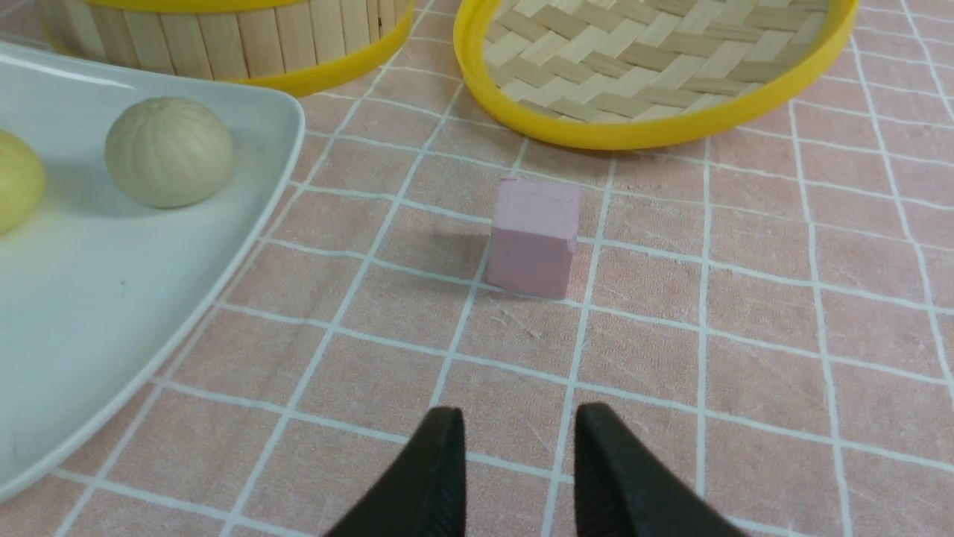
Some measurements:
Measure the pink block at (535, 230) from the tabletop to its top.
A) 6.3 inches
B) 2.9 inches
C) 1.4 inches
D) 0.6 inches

C

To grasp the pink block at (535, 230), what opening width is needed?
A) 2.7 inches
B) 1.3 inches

B

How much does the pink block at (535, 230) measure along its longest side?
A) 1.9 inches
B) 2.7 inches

A

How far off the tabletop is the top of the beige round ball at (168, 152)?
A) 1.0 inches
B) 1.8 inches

B

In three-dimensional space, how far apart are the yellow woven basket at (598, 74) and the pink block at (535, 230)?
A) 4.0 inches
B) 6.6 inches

B

